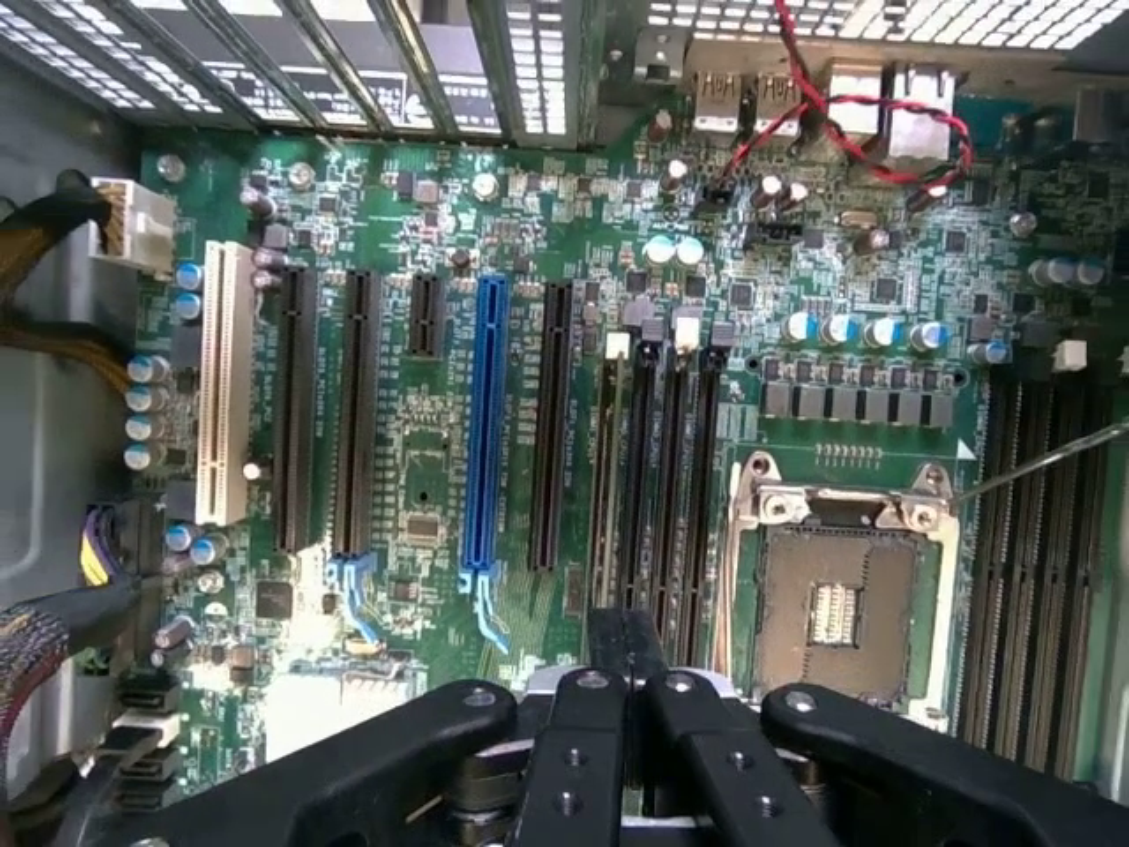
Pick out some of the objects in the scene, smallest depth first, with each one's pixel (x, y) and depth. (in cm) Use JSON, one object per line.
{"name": "black cable bundle", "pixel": [37, 636], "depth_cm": 15.3}
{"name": "green motherboard", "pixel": [500, 396], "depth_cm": 21.8}

